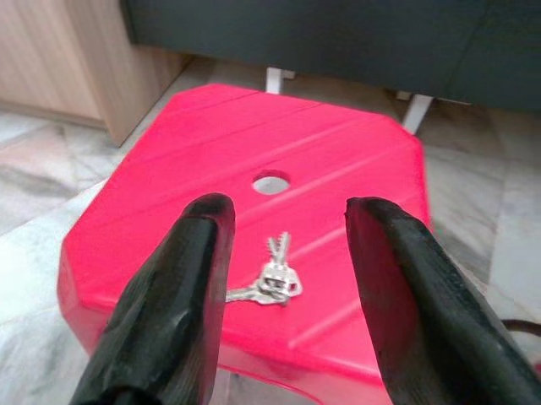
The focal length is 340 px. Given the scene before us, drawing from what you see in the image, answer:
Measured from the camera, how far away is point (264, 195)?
27.7 cm

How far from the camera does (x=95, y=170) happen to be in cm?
87.8

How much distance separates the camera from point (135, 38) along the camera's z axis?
856 millimetres

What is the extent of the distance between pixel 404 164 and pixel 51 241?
0.747m

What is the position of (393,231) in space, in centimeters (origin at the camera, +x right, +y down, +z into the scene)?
(2.6, 0.7, 7.2)

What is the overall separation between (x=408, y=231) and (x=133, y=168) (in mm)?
262

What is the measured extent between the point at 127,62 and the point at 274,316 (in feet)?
2.872

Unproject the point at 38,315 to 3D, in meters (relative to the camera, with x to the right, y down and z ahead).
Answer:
(-0.434, 0.220, 0.639)

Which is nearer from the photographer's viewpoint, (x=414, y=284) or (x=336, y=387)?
(x=414, y=284)

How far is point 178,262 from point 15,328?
75.1 centimetres

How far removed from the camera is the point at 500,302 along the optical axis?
2.327 ft

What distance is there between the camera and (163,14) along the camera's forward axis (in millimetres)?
794

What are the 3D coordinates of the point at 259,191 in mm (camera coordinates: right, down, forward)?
(-8, -7, 282)

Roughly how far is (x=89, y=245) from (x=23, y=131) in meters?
0.942

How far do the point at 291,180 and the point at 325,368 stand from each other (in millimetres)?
148

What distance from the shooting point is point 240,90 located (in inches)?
14.64

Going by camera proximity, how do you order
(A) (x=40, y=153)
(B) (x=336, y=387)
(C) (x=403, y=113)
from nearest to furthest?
(B) (x=336, y=387)
(A) (x=40, y=153)
(C) (x=403, y=113)

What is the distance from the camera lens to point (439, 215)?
0.846 meters

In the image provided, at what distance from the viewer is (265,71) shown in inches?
49.16

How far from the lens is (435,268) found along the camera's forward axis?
0.202 ft

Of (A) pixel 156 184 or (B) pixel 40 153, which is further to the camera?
(B) pixel 40 153

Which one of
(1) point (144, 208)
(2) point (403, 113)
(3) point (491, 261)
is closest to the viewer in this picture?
(1) point (144, 208)

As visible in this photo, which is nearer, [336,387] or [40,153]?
[336,387]
